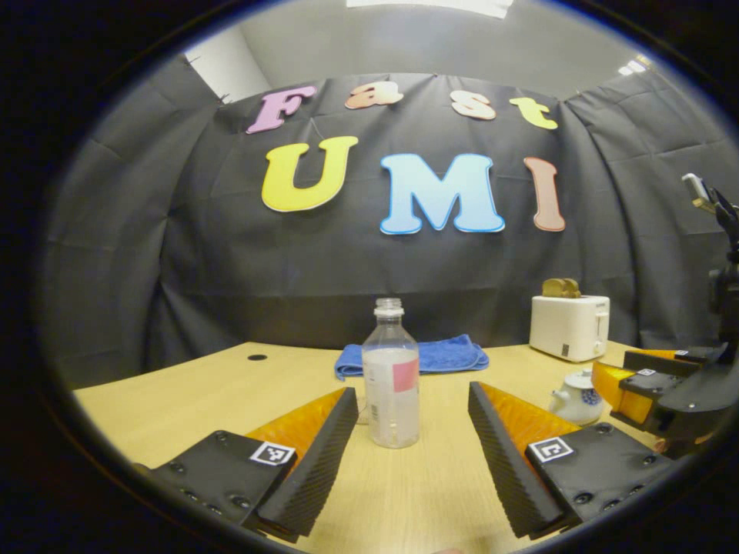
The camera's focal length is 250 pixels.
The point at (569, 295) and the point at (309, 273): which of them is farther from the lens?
the point at (309, 273)
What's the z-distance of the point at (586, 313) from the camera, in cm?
37.1 centimetres
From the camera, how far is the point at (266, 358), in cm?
61.4 centimetres
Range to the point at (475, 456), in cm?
18.8 centimetres
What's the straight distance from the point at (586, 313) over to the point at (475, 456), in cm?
42.2 centimetres
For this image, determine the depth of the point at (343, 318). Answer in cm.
70.4 centimetres
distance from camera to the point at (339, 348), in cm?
71.1 centimetres
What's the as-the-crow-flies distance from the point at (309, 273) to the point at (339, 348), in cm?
26.9 centimetres
